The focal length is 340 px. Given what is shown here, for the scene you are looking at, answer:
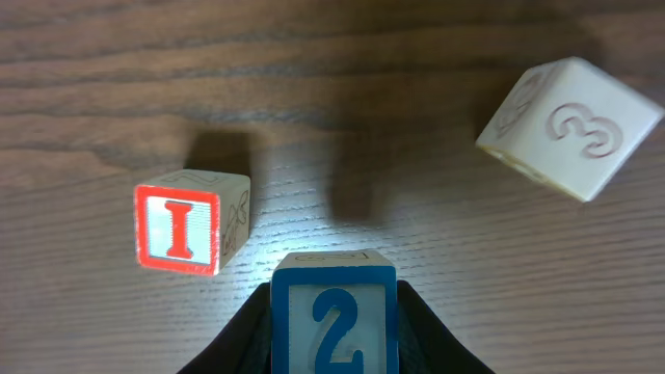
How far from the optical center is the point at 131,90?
135 millimetres

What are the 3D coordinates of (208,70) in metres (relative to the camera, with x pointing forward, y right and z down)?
(0.130, -0.047, -0.045)

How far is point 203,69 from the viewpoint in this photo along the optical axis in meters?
0.130

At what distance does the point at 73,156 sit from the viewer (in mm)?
144

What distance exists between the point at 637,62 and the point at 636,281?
81 millimetres

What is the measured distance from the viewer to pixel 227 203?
0.115 meters

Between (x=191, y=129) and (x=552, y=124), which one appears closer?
(x=552, y=124)

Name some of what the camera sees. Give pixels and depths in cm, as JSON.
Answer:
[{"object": "tabletop", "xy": [417, 62], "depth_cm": 12.2}]

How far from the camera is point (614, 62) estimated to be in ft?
0.376

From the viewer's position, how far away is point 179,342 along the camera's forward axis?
0.519 ft

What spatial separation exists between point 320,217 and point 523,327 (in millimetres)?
95

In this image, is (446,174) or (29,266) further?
(29,266)

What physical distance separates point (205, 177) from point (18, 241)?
0.108 metres

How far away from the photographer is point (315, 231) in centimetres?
13.9

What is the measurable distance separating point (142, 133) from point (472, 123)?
130 mm

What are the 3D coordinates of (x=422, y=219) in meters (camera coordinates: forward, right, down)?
(0.133, 0.037, 0.014)

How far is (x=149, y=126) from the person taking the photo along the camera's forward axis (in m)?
0.138

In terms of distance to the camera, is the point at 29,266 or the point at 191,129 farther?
the point at 29,266
